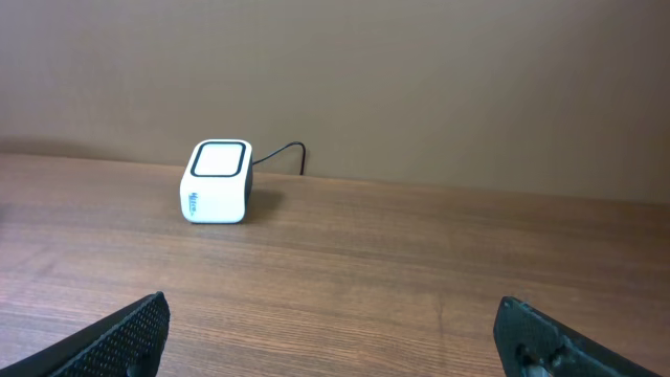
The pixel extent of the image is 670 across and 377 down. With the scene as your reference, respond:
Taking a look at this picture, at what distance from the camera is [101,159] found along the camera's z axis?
2.315 feet

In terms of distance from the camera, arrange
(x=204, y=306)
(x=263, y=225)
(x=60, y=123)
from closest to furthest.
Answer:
(x=204, y=306) < (x=263, y=225) < (x=60, y=123)

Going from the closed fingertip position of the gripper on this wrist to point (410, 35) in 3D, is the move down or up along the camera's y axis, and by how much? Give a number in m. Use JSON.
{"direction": "up", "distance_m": 0.269}

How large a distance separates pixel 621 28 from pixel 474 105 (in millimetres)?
214

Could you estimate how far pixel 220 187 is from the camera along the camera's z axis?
46.7cm

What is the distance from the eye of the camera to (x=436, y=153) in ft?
1.958

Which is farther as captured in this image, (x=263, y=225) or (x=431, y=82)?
(x=431, y=82)

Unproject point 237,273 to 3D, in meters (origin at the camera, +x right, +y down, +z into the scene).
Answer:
(-0.109, 0.099, 0.389)

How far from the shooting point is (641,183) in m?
0.570

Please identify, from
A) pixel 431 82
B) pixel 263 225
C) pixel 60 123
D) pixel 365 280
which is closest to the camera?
pixel 365 280

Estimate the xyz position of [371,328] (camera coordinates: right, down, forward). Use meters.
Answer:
(0.038, 0.135, 0.324)

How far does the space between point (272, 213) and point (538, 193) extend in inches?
18.48

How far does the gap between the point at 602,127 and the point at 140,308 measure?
676 mm

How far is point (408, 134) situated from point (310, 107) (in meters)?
0.177

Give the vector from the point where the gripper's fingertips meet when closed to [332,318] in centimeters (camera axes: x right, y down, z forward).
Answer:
(0.1, 9.4, 23.9)

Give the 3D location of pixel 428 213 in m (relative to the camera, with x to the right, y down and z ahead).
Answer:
(0.151, 0.040, 0.530)

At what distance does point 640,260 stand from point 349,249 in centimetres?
37.8

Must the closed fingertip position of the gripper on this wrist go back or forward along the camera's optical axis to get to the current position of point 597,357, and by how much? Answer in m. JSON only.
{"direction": "back", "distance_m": 0.033}

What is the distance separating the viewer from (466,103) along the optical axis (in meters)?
0.552

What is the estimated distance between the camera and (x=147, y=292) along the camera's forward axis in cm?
35.8

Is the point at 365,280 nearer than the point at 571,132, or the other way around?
the point at 365,280

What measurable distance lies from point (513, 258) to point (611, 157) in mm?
300

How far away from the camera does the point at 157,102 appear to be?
63.0 cm

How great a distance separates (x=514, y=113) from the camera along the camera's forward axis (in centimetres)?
54.9

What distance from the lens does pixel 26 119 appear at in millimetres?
689

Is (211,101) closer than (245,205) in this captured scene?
No

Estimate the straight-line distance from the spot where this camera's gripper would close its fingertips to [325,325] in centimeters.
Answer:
25.1
